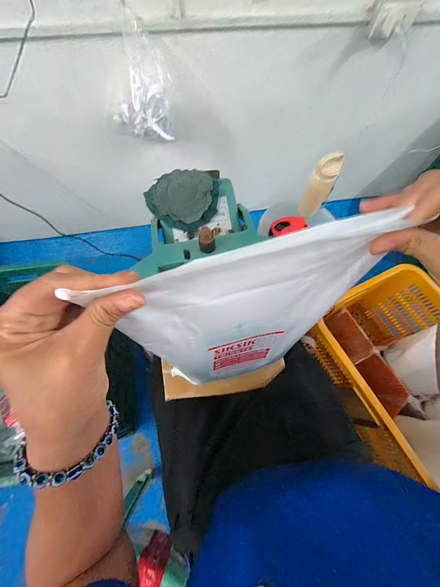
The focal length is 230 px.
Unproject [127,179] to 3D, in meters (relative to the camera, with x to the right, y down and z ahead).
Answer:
(-0.462, -0.570, 1.160)

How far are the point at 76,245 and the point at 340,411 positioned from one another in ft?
4.471

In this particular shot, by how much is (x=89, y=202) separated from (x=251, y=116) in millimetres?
884

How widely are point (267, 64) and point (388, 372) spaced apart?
114.0 centimetres

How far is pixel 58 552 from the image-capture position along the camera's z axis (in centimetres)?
18.8

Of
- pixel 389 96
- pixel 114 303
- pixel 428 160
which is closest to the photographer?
pixel 114 303

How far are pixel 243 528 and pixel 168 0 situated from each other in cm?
108.8

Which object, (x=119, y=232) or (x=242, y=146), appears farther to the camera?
(x=119, y=232)

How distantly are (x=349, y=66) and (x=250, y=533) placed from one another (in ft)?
4.247

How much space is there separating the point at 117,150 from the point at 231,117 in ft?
1.706

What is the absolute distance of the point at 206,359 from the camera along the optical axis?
0.299 m

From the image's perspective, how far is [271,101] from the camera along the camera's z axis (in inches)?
38.12

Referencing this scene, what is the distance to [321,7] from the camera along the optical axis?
0.698 metres

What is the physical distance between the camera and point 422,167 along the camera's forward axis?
1.085m

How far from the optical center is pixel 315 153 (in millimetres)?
1101

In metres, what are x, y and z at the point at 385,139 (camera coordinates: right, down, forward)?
(0.726, -0.674, 1.013)

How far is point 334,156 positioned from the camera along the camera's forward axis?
607 millimetres

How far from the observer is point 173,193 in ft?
1.641

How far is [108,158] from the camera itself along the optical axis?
1.030 meters

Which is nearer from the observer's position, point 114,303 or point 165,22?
point 114,303

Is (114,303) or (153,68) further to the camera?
(153,68)

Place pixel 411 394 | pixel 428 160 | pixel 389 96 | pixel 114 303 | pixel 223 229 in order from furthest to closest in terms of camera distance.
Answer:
pixel 428 160
pixel 389 96
pixel 411 394
pixel 223 229
pixel 114 303

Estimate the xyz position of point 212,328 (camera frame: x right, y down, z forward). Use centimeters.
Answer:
(-0.8, 3.4, 23.1)
